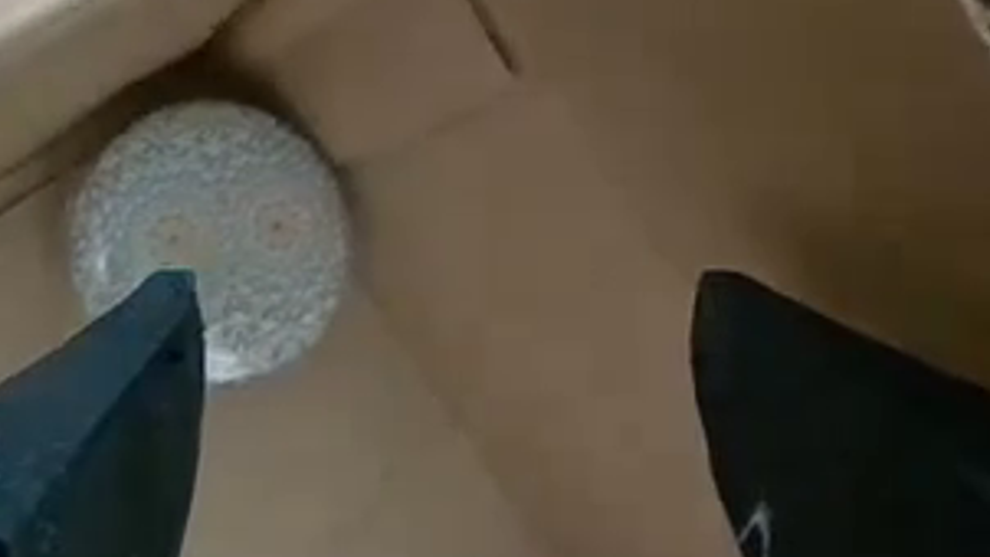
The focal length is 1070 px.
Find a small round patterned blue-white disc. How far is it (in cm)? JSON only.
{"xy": [208, 198], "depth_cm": 22.5}
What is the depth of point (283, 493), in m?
0.269
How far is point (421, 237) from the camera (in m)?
0.235
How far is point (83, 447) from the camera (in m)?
0.068
